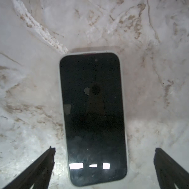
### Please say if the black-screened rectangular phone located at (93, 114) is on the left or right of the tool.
Left.

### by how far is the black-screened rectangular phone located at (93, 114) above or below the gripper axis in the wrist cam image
Up 9 mm.

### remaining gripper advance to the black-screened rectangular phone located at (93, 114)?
Approximately 41 mm.

